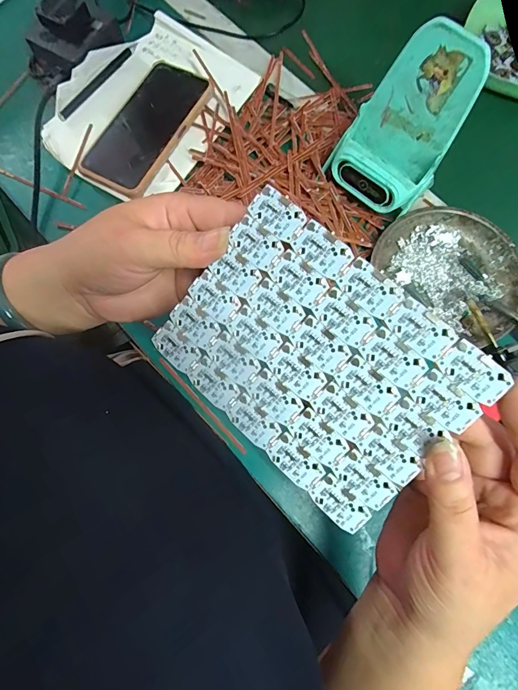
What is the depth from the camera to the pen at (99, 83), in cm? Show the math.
Edge pixels: (60, 117), (130, 49)
Physical span parallel to the image plane ≈ 10.9 cm
Span in the image = √((130 - 60)² + (117 - 49)²) = 98 px
Focal length ≈ 380 px
Distance = focal length × physical span / span in the image = 380 × 10.9 / 98 = 42.3 cm
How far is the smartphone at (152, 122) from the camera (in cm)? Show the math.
Edge pixels: (186, 71), (105, 186)
Physical span parallel to the image plane ≈ 14.9 cm
Span in the image = √((186 - 105)² + (186 - 71)²) = 141 px
Distance = focal length × physical span / span in the image = 380 × 14.9 / 141 = 40.2 cm
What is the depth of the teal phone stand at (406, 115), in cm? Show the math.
Edge pixels: (469, 32), (361, 202)
Physical span parallel to the image plane ≈ 18.0 cm
Span in the image = √((469 - 361)² + (202 - 32)²) = 201 px
Distance = focal length × physical span / span in the image = 380 × 18.0 / 201 = 34.0 cm
